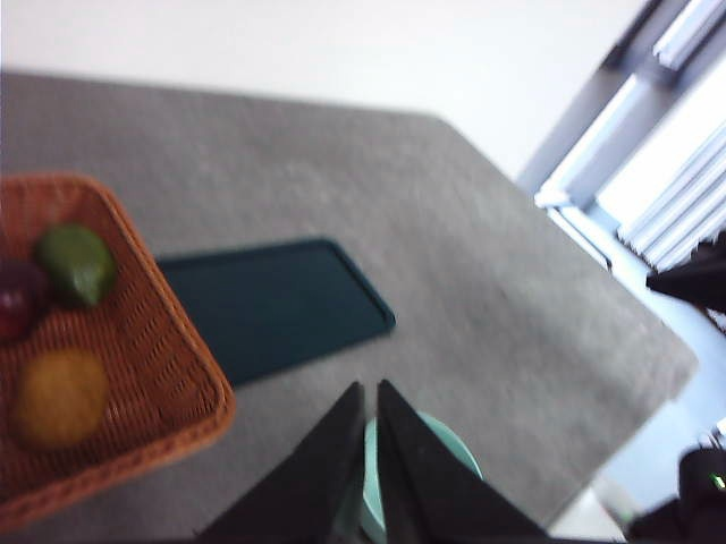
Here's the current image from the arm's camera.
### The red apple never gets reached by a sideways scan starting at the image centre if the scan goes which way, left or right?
right

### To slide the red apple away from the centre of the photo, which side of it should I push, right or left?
right

